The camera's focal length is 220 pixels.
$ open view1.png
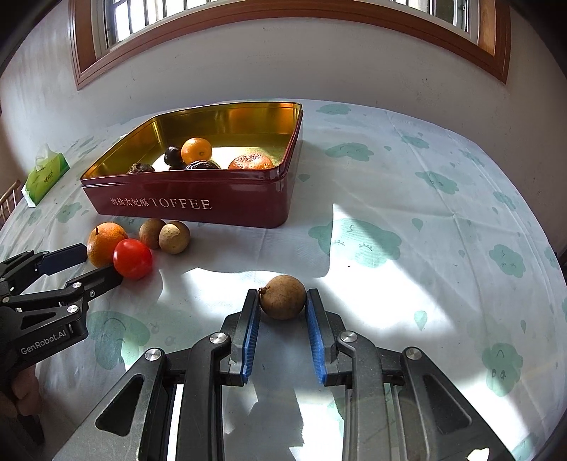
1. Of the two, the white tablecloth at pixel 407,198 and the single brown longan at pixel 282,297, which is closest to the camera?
single brown longan
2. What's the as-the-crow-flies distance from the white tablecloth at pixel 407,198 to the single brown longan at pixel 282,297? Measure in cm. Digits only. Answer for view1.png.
16.6
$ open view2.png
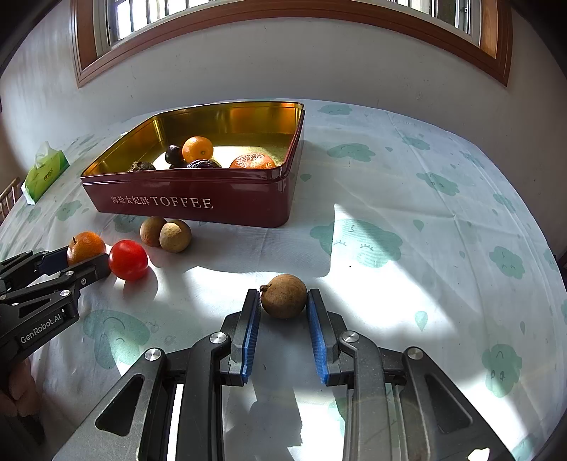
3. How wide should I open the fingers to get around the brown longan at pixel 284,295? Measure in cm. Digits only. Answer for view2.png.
2.5
